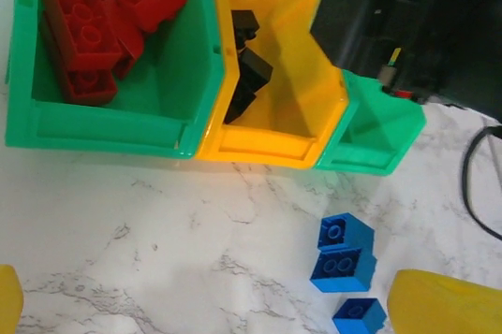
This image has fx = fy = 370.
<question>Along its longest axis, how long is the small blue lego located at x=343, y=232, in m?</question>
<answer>It measures roughly 0.048 meters.</answer>
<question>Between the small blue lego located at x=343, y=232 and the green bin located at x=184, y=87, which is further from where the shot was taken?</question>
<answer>The small blue lego is farther.</answer>
